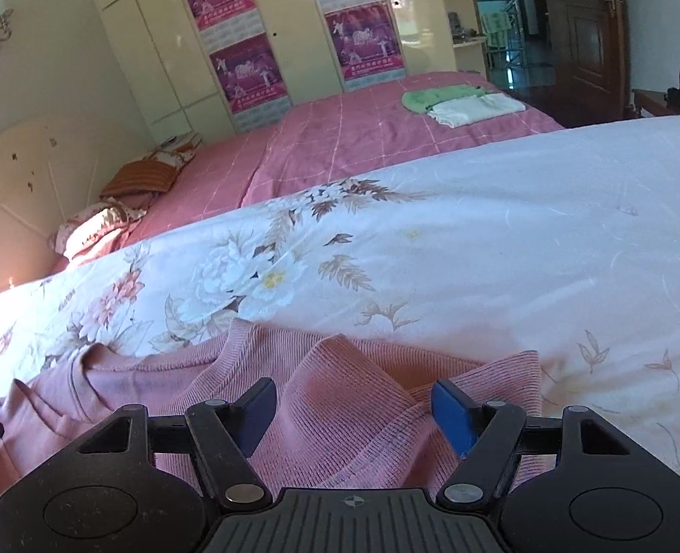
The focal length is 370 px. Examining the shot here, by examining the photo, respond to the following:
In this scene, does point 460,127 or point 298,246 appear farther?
point 460,127

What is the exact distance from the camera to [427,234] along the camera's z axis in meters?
0.280

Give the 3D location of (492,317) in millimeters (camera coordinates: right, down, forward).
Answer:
(89, 24, 207)

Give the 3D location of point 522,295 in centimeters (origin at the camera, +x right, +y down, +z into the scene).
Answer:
(11.2, 1.1, 21.0)

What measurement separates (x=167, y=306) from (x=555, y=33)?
3.507 metres

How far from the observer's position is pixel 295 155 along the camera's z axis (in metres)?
1.182

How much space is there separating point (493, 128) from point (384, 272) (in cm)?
91.9

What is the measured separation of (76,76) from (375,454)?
7.823ft

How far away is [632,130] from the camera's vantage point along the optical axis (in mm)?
309

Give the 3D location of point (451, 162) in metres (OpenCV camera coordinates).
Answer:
(0.110, -0.116, 0.351)

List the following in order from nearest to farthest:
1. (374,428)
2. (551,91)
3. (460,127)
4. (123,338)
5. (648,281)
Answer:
(374,428)
(648,281)
(123,338)
(460,127)
(551,91)

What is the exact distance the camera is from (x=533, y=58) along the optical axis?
10.620ft

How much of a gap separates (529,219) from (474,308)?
9.9cm

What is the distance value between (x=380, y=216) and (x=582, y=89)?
306.8 centimetres

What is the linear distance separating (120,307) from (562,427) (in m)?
0.395

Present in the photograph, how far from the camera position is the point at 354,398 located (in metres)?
0.151

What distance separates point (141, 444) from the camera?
6.6 cm

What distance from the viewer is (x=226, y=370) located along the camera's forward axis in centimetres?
23.3

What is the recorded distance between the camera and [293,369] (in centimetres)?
21.8

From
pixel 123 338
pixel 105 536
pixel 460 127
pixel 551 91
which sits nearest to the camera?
pixel 105 536

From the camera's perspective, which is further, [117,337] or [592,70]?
[592,70]

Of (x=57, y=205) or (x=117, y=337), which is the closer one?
(x=117, y=337)

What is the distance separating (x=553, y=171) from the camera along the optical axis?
11.53 inches
